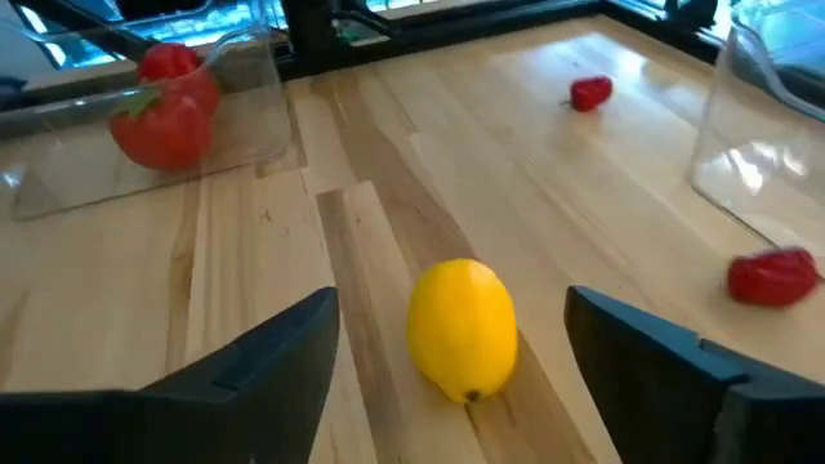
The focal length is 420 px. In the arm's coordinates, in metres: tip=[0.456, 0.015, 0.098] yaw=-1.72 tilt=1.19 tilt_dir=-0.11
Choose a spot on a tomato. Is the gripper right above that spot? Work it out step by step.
Tomato: at (161, 124)
Spot straight below the gripper: (468, 455)
Error right in the image ~ -0.209 m
Error up in the image ~ 0.216 m
Image right, in the arm's axes = (cos(yaw), sin(yaw)) = (cos(-1.72), sin(-1.72)) = (-0.149, -0.989)
Image up, in the arm's axes = (-sin(yaw), cos(yaw)) = (0.989, -0.149)
Move = error right * image right + error up * image up = -0.209 * (-0.149, -0.989) + 0.216 * (0.989, -0.149) = (0.245, 0.175) m
Goal = tip + move = (0.456, 0.015) + (0.245, 0.175) = (0.701, 0.190) m
Distance to move = sqrt(0.245**2 + 0.175**2) = 0.301 m
Lined up (within 0.02 m)? 0.301 >= 0.02, so no
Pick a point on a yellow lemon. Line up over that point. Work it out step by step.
Yellow lemon: at (462, 330)
Spot straight below the gripper: (468, 455)
Error right in the image ~ 0.001 m
Error up in the image ~ 0.035 m
Image right, in the arm's axes = (cos(yaw), sin(yaw)) = (cos(-1.72), sin(-1.72)) = (-0.149, -0.989)
Image up, in the arm's axes = (-sin(yaw), cos(yaw)) = (0.989, -0.149)
Move = error right * image right + error up * image up = 0.001 * (-0.149, -0.989) + 0.035 * (0.989, -0.149) = (0.034, -0.006) m
Goal = tip + move = (0.456, 0.015) + (0.034, -0.006) = (0.490, 0.009) m
Distance to move = sqrt(0.034**2 + (-0.006)**2) = 0.035 m
Lined up before moving (within 0.02 m)? 0.035 >= 0.02, so no
